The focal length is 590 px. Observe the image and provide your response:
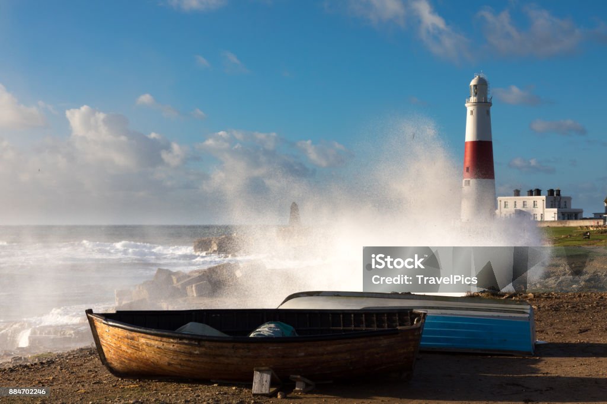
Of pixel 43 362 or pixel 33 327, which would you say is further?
pixel 33 327

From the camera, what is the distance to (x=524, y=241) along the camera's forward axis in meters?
33.8

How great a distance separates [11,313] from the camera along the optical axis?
27266 mm

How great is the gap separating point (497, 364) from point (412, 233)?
25.0 metres

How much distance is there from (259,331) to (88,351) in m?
7.01

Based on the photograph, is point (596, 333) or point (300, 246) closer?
point (596, 333)

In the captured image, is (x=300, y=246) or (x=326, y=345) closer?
(x=326, y=345)

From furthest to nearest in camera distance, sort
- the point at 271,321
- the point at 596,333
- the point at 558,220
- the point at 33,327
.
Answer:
the point at 558,220 > the point at 33,327 > the point at 596,333 > the point at 271,321

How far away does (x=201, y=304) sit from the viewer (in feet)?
82.9

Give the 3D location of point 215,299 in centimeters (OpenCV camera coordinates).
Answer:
(-405, 449, 2722)

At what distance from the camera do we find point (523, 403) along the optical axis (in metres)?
8.34

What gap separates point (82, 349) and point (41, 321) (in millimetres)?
8438

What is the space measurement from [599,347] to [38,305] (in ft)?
85.6

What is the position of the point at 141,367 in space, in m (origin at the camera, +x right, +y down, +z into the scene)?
(-2.66, 2.73, 9.73)

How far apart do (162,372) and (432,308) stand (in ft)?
18.8

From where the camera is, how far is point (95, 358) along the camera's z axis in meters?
13.4

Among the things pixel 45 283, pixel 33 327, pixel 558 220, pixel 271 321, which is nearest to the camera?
pixel 271 321

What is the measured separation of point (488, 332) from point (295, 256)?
4082 centimetres

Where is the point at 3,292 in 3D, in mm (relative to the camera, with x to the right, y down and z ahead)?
(-18173, 5519, 35875)

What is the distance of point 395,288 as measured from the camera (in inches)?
789

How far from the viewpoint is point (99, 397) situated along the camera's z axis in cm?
893

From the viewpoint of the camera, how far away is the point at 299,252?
52.8 metres

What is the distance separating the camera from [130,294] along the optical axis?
90.9 feet
